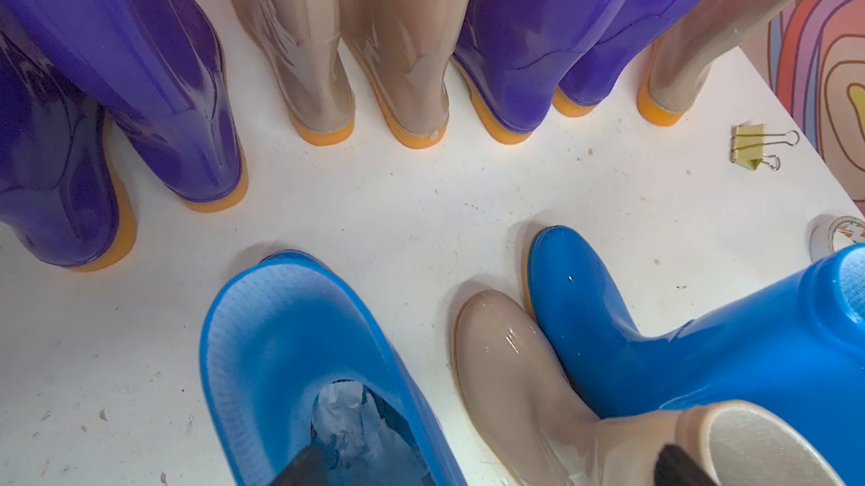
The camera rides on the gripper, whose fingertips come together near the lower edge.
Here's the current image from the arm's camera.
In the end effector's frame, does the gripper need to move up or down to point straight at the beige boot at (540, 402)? down
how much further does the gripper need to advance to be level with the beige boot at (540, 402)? roughly 18.2 cm
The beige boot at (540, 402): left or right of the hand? right
